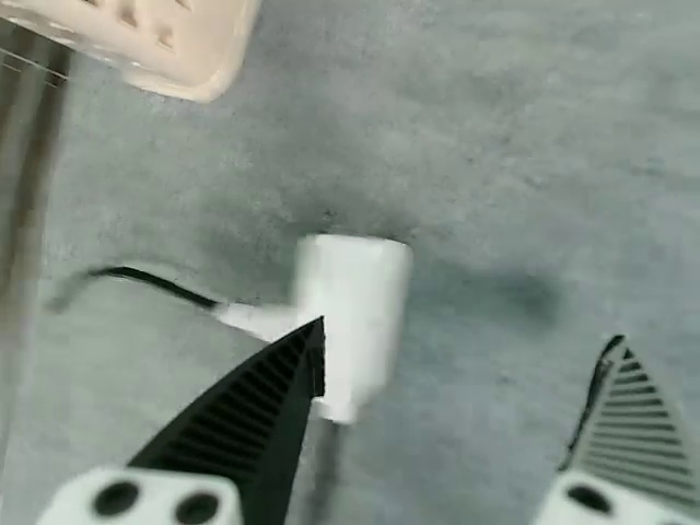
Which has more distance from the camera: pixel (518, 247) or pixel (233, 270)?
pixel (233, 270)
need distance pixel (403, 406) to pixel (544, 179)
about 7.8cm
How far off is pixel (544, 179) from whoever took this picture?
about 13.8cm
